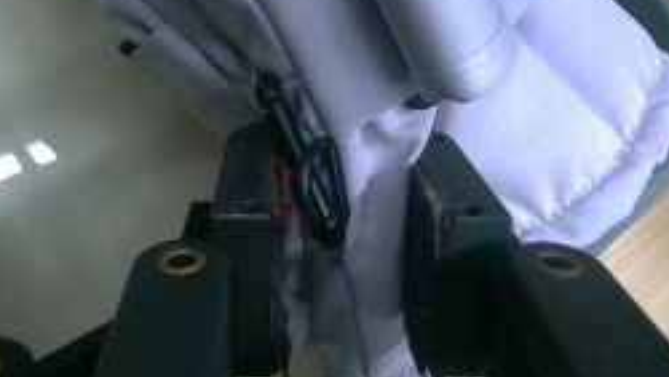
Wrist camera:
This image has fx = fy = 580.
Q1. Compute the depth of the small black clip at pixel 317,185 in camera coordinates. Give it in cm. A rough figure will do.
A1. 9 cm

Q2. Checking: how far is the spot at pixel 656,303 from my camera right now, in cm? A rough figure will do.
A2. 24 cm

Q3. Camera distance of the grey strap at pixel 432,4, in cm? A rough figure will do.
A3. 8 cm

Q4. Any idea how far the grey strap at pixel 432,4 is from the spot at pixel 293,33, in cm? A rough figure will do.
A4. 2 cm

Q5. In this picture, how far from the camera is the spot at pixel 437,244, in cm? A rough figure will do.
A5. 8 cm

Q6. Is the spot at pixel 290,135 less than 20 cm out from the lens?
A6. Yes

